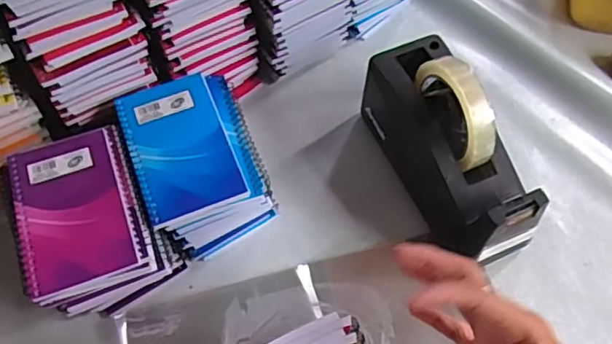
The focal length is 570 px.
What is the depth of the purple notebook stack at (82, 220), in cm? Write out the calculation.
Edge pixels: (33, 149), (120, 316)
Physical span ≈ 16.4 cm
Span in pixels = √((120 − 33)² + (316 − 149)²) = 188 px
Depth = focal length × physical span ÷ span in pixels = 570 × 16.4 ÷ 188 = 49.7 cm
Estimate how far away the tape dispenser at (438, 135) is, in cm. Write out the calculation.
Edge pixels: (388, 49), (509, 251)
Physical span ≈ 21.2 cm
Span in pixels = √((509 − 388)² + (251 − 49)²) = 235 px
Depth = focal length × physical span ÷ span in pixels = 570 × 21.2 ÷ 235 = 51.4 cm
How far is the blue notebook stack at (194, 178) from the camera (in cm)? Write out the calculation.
Edge pixels: (168, 82), (225, 247)
Physical span ≈ 16.1 cm
Span in pixels = √((225 − 168)² + (247 − 82)²) = 175 px
Depth = focal length × physical span ÷ span in pixels = 570 × 16.1 ÷ 175 = 52.4 cm
